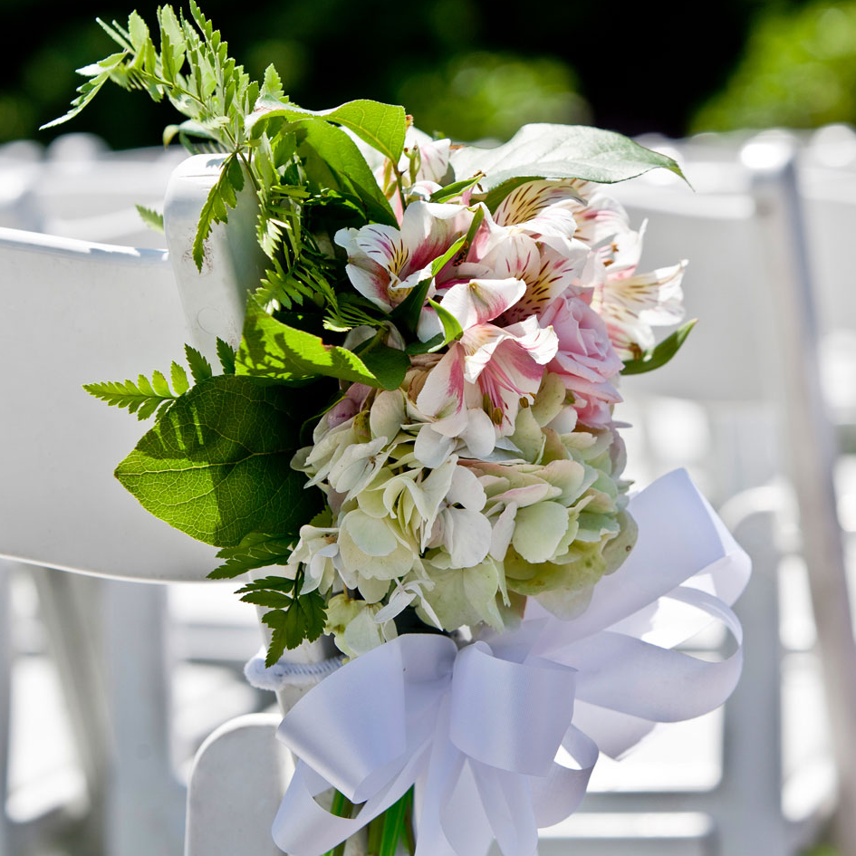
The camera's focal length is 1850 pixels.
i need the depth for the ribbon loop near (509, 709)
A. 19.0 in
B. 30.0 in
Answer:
B
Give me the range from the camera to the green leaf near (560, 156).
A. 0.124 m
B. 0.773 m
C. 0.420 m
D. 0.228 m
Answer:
B
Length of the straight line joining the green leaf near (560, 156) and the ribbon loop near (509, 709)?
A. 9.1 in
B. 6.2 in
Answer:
A
